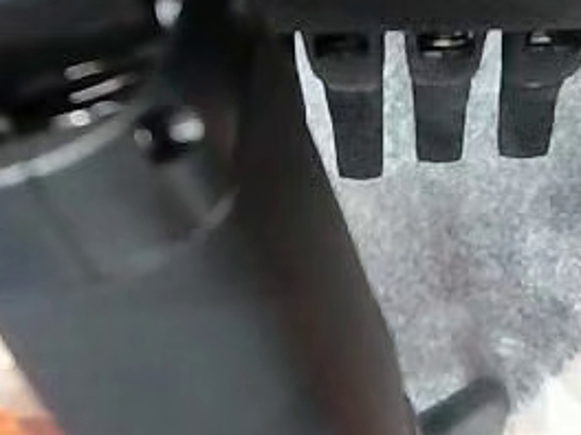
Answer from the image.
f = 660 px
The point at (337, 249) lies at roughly 7.4 cm from the camera.
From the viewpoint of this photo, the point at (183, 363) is 6.3 cm away.
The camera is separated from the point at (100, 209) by 5.2 cm.
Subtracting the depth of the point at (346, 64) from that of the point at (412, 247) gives 52.4 cm.
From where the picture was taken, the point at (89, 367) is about 6.3 cm away.
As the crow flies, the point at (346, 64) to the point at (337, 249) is 5.6 cm.
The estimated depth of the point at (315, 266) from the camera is 6.8 cm.
